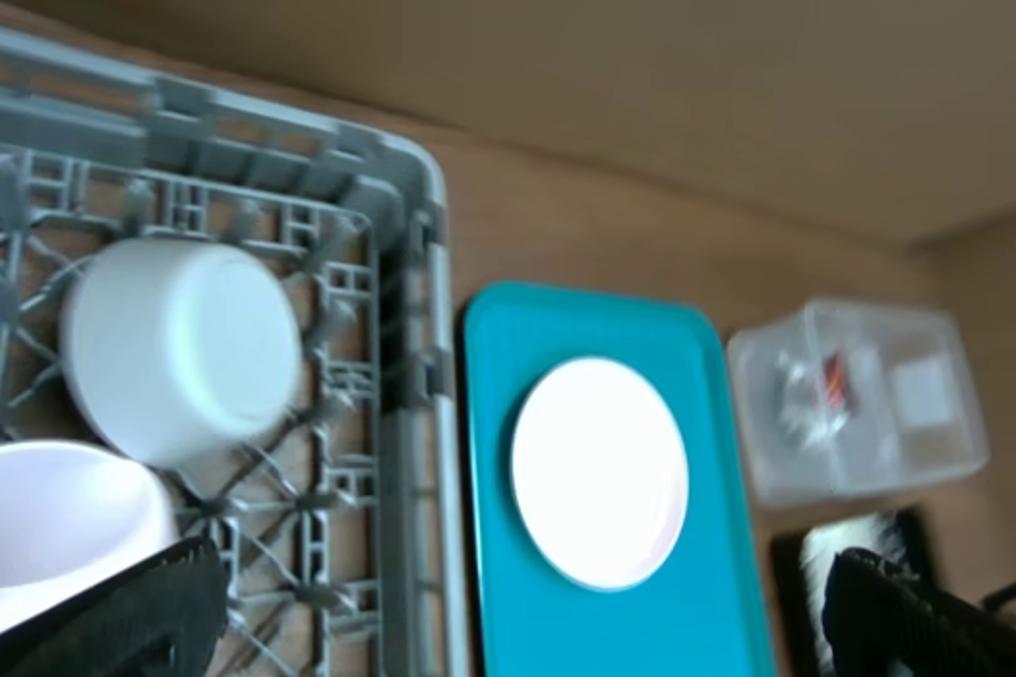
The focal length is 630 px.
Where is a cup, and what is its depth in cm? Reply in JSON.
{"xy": [180, 327], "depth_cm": 27.7}
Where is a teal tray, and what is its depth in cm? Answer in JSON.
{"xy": [666, 637], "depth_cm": 54.1}
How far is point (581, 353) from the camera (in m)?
0.568
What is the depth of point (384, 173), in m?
0.413
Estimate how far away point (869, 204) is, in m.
0.830
